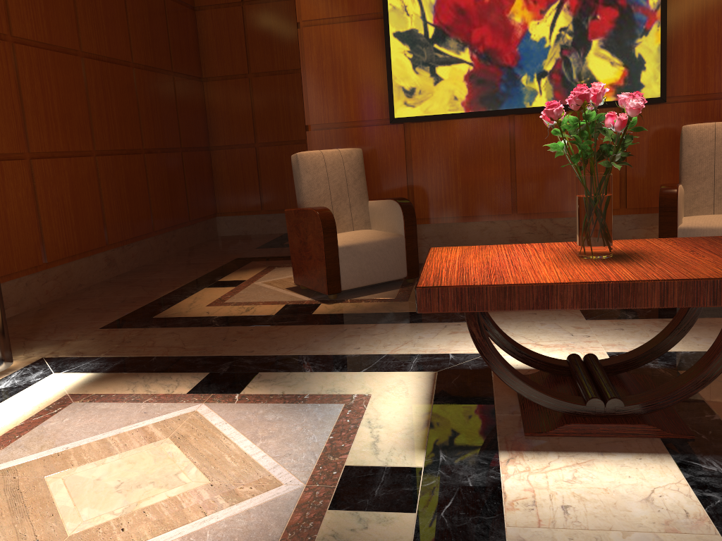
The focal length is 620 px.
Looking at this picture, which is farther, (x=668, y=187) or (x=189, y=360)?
(x=668, y=187)

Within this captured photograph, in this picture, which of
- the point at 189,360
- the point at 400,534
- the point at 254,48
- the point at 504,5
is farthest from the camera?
the point at 254,48

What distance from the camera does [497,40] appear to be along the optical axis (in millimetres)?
4600

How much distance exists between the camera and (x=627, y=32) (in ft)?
14.6

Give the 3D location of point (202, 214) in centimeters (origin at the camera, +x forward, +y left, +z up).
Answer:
(718, 183, 36)

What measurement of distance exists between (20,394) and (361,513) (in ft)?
6.07

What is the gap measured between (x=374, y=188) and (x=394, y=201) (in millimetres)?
706

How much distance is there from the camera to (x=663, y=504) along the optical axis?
163cm

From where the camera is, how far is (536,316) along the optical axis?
3.37 m

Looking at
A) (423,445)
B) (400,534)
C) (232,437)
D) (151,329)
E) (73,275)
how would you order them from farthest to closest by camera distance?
1. (73,275)
2. (151,329)
3. (232,437)
4. (423,445)
5. (400,534)

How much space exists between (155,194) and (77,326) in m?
2.53

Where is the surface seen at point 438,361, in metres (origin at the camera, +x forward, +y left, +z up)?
(2.79, -0.35, -0.52)

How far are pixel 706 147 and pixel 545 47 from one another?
130 centimetres

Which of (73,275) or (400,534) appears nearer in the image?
(400,534)

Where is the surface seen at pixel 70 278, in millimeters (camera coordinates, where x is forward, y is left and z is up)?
(4871, 2268, -258)

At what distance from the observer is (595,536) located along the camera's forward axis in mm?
1520

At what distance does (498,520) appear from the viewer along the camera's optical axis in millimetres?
1611

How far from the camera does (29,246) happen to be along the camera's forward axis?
439cm

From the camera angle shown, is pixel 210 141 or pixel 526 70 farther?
pixel 210 141

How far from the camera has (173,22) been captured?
21.9 ft

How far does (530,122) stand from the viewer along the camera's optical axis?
4718 millimetres

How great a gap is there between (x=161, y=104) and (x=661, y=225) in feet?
15.7

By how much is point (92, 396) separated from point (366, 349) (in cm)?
124
